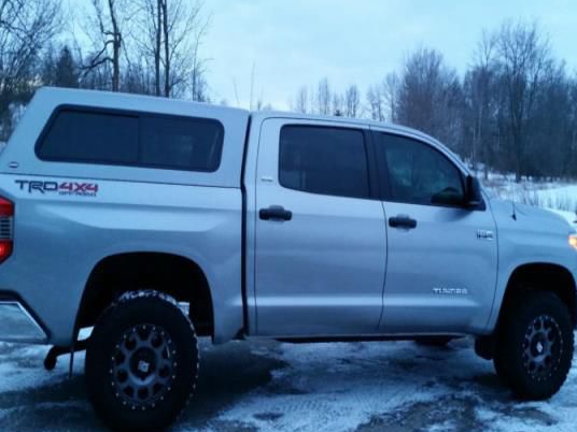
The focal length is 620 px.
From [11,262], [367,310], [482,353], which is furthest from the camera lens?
[482,353]

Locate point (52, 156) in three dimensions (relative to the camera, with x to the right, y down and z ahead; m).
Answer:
(-1.58, -0.40, 4.21)

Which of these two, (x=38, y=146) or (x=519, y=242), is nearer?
(x=38, y=146)

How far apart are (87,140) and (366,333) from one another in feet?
8.37

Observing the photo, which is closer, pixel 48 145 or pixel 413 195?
pixel 48 145

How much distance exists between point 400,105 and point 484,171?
25.6 meters

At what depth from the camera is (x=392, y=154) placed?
16.8 ft

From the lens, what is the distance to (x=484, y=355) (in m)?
5.68

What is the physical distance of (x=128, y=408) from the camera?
4.24 metres

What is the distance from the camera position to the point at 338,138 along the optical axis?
4.99 m

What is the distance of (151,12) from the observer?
18180 mm

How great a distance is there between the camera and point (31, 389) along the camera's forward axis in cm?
523

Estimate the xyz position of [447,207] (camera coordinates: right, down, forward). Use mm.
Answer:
(1313, -67, 5086)

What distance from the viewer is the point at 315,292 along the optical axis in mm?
4679

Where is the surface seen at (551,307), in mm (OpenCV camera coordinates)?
(2272, 795, 5296)

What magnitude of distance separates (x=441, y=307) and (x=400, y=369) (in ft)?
4.59

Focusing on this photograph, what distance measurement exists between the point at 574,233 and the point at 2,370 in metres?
5.28

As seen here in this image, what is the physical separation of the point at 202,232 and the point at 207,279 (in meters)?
0.35

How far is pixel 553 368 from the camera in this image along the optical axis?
17.3 ft

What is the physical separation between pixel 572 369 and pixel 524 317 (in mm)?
1448

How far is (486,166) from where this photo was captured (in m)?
53.6

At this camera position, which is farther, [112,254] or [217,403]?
[217,403]

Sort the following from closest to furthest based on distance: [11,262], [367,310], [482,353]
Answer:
[11,262], [367,310], [482,353]
